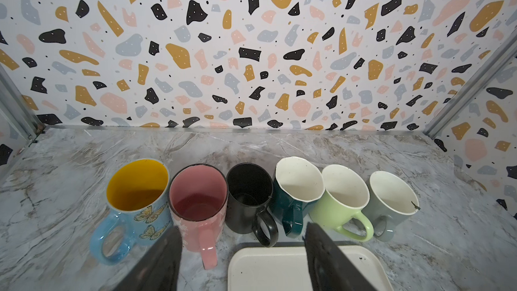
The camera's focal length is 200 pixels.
**If a robot used the black mug at (x=249, y=179)'s position as its estimate of where the blue butterfly mug at (x=138, y=184) is, which way would that estimate be off in the image, left or right?**
right

**Along the image's horizontal, which way should someone push the pink mug at (x=198, y=190) to move it toward the green mug at (x=345, y=207), right or left?**
right

**If you cut the photo vertically between the green mug at (x=345, y=207) and the black mug at (x=249, y=179), would the black mug at (x=249, y=179) be on the left-hand piece?**
yes

**If this photo were printed as a transparency, would the blue butterfly mug at (x=138, y=184) appear on the left or right when viewed face-up?**
left

**Reading the photo left to right like a line of English text, do you come to the grey mug at (x=386, y=187) after or before the photo's centre?**
after

**Which piece, right or left, would the grey mug at (x=386, y=187) land in if the picture were sliced top to bottom at a point between the grey mug at (x=386, y=187) and the pink mug at (x=198, y=190)?**
right

